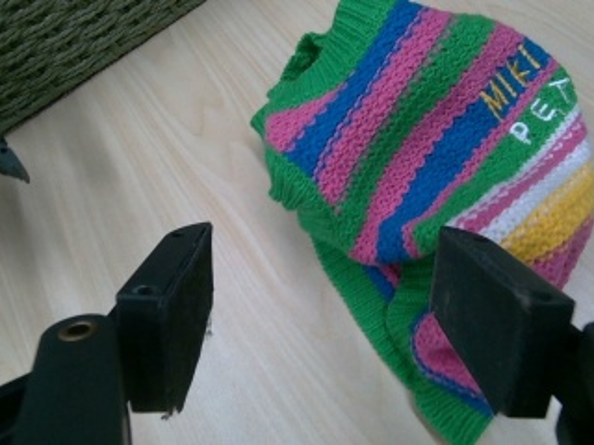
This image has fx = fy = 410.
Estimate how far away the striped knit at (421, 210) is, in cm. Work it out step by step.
True size ≈ 12.6 cm
Opposite edges: (329, 274), (577, 104)
Apparent size = √((577 - 329)² + (274 - 104)²) = 301 px
Depth = focal length · true size / apparent size = 410 · 12.6 / 301 = 17.2 cm
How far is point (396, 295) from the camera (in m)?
0.183
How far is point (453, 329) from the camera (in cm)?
9.2
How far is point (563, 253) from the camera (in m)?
0.133
